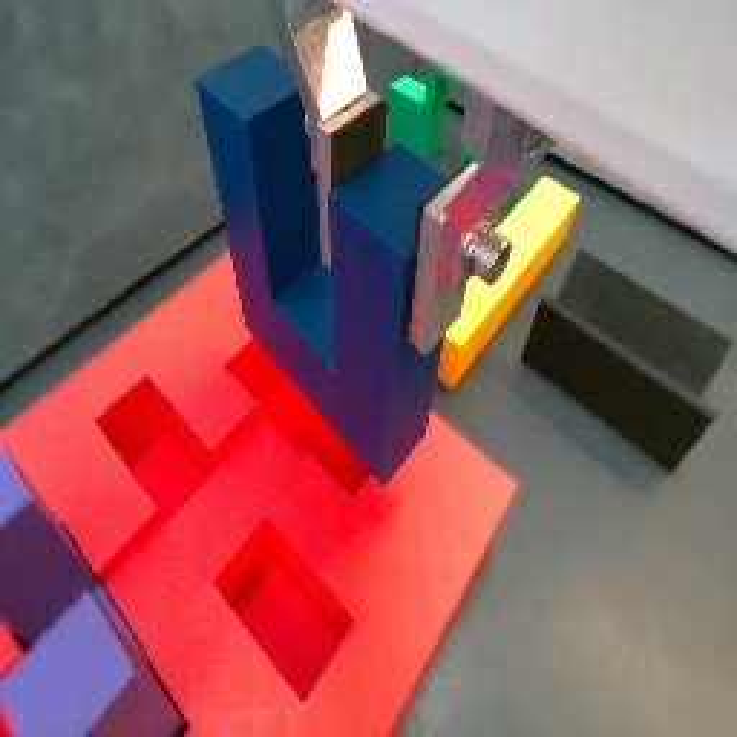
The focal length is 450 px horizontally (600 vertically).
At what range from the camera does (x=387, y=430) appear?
173 millimetres

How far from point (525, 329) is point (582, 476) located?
0.107m

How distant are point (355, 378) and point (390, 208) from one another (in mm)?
57

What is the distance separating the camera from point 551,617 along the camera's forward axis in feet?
0.852

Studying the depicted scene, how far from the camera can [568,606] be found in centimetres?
26.4

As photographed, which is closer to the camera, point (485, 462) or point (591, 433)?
point (485, 462)

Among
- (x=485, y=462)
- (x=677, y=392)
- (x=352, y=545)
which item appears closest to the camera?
(x=352, y=545)

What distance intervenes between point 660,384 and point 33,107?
47.0 cm

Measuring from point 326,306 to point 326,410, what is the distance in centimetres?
3.6

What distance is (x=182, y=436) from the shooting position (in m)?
0.277

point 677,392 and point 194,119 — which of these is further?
point 194,119

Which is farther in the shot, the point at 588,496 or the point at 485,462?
the point at 588,496

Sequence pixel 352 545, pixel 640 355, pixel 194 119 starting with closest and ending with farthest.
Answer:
pixel 352 545 < pixel 640 355 < pixel 194 119

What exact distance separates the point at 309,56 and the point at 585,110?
0.080 metres

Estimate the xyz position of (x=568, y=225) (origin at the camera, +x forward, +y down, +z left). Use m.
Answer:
(0.420, -0.102, -0.195)

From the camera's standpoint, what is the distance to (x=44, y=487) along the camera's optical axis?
0.230 metres

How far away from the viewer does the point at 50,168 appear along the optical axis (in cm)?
34.2

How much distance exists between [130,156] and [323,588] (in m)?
0.319

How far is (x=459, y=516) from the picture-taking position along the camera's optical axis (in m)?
0.231

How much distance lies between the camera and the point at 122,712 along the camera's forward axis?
5.60 inches

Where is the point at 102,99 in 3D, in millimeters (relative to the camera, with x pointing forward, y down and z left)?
(364, -167, 210)

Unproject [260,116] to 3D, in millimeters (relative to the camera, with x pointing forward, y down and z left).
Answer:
(155, -66, 34)

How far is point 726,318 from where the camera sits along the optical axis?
1.291 ft
